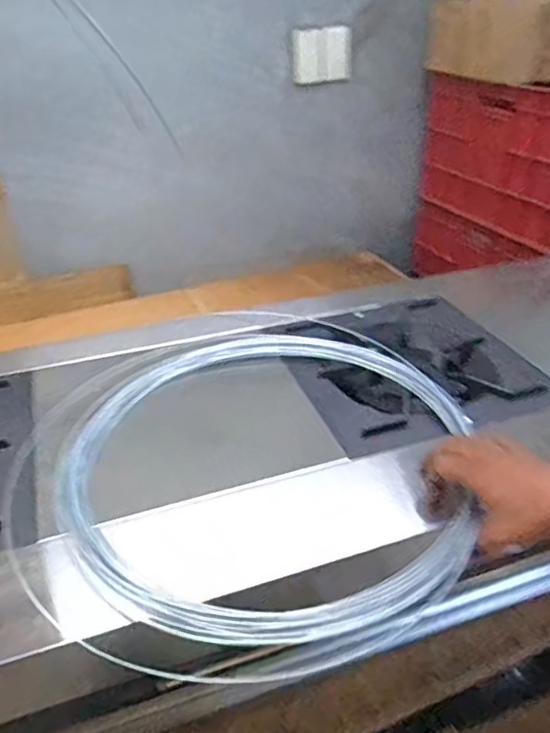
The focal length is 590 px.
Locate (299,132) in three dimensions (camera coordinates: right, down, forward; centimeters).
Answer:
(6.5, -62.6, 156.7)

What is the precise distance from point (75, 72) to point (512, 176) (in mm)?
1075

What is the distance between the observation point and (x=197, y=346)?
779 mm

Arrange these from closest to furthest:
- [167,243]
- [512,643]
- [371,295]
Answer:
[512,643] → [371,295] → [167,243]

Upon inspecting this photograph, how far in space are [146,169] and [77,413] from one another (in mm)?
1008

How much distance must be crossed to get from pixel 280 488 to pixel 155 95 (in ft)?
3.831

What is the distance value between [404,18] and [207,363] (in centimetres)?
116.2

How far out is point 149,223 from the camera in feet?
5.147

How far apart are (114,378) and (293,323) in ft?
0.832

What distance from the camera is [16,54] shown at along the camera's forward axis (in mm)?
1295

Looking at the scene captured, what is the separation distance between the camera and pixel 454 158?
1542 mm

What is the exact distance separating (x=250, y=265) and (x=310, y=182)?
0.283 meters

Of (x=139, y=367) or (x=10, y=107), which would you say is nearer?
(x=139, y=367)

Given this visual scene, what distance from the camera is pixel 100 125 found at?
4.667 feet

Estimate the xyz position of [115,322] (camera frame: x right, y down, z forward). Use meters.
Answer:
(-0.402, -0.112, 1.485)

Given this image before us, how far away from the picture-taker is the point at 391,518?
58.5 centimetres

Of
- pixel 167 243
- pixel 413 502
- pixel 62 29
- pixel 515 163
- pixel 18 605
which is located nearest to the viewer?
pixel 18 605

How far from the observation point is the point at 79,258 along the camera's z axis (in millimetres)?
1571

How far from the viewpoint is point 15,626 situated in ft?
1.502

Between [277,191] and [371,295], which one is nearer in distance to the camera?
[371,295]

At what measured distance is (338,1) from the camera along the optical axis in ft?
4.628

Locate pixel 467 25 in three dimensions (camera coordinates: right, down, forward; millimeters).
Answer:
(435, -771, 1328)

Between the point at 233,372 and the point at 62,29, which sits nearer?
the point at 233,372
